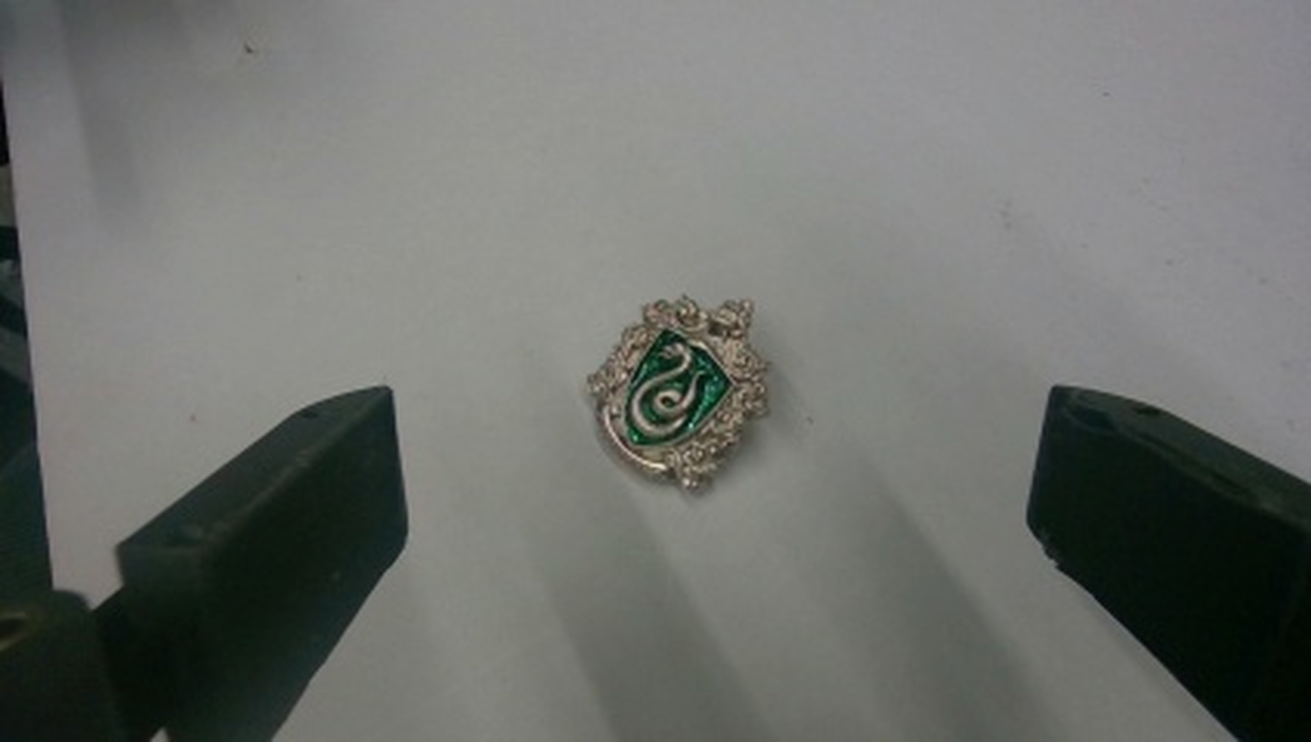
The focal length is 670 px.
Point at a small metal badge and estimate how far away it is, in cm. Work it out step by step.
Position in the image: (675, 388)
Endpoints: (622, 458), (749, 307)
Size in pixels = √((749 - 622)² + (458 - 307)²) = 197 px
Physical size ≈ 3.8 cm
Distance from the camera = focal length · physical size / size in pixels = 670 · 3.8 / 197 = 12.9 cm
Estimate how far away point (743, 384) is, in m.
0.124
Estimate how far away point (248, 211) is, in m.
0.185
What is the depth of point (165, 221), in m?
0.189
